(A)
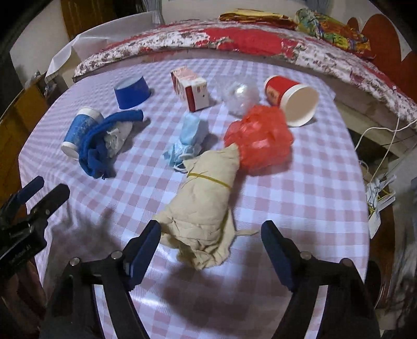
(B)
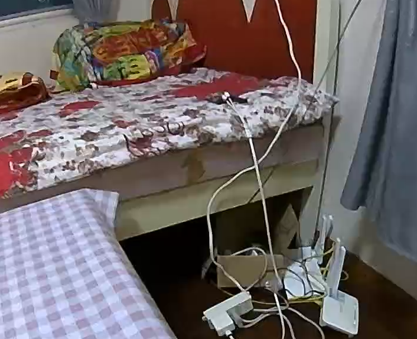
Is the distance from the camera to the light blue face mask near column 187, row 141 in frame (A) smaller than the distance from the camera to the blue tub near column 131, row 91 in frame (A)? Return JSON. {"value": true}
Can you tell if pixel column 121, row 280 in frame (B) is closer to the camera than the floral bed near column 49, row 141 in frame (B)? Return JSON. {"value": true}
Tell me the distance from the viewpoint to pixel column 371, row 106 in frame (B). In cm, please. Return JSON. {"value_cm": 73.0}
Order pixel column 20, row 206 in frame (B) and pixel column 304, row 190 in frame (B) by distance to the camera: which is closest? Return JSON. {"value": "pixel column 20, row 206 in frame (B)"}
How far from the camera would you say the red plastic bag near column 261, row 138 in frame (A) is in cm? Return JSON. {"value_cm": 15.0}
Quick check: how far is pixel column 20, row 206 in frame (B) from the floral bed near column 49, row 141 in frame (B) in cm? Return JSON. {"value_cm": 15.1}
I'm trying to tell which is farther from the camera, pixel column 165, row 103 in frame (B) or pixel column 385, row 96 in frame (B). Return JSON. {"value": "pixel column 165, row 103 in frame (B)"}
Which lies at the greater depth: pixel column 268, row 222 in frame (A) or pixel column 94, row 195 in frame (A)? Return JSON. {"value": "pixel column 94, row 195 in frame (A)"}
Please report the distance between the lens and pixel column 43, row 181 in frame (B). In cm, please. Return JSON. {"value_cm": 66.5}
